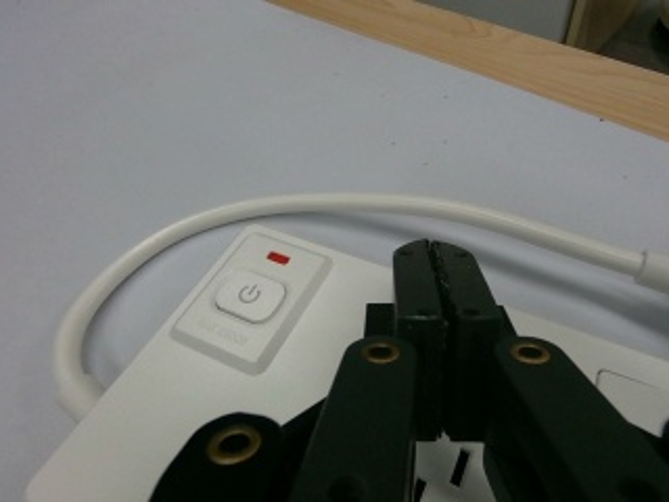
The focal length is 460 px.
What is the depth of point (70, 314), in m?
0.14
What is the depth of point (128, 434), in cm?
10.0
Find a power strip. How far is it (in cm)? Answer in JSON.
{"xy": [222, 364], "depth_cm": 11.0}
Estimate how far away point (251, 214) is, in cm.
17.0
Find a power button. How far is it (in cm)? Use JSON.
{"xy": [251, 295], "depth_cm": 11.9}
